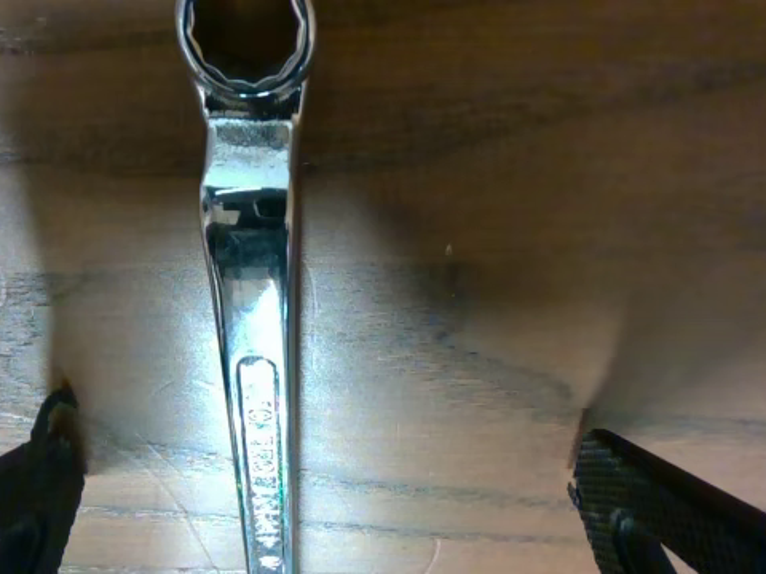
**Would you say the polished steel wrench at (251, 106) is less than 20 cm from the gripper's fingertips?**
yes

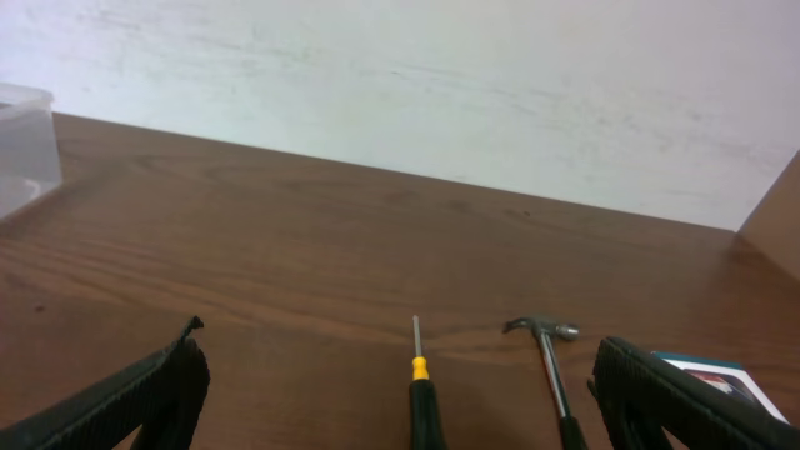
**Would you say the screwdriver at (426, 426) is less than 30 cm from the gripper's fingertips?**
yes

